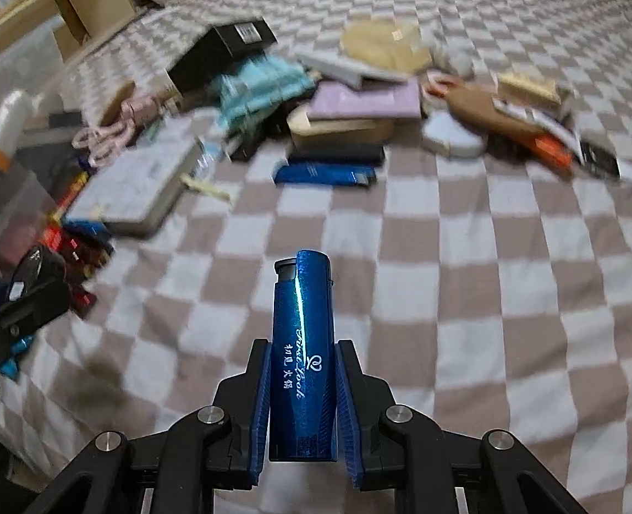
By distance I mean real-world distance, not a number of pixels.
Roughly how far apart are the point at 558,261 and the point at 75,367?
34.8 centimetres

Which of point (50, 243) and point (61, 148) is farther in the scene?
point (61, 148)

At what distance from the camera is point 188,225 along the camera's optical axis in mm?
262

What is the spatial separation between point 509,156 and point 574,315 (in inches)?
5.59

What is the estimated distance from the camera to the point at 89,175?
0.341 metres

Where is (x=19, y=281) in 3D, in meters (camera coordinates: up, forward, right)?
(-0.012, 0.130, -0.158)

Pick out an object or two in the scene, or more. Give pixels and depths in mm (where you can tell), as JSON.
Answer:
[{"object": "wooden headboard", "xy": [26, 23]}, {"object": "black jar", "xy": [34, 268], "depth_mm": 127}, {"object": "shiny blue lighter", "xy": [303, 354], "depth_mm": 112}]

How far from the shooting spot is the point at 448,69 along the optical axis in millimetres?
316

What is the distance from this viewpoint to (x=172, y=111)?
38.8cm

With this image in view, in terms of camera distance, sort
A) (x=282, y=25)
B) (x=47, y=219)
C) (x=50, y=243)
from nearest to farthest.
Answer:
(x=50, y=243), (x=47, y=219), (x=282, y=25)

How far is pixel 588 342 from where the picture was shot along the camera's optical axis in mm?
144

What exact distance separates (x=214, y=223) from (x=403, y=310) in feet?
0.515

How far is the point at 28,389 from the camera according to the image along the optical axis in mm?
194

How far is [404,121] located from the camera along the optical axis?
280 mm

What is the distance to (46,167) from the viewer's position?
0.290m

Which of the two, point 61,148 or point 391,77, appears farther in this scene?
point 61,148

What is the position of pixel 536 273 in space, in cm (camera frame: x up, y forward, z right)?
(-1.0, 17.8, 13.7)

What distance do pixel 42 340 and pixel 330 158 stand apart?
29.7 cm
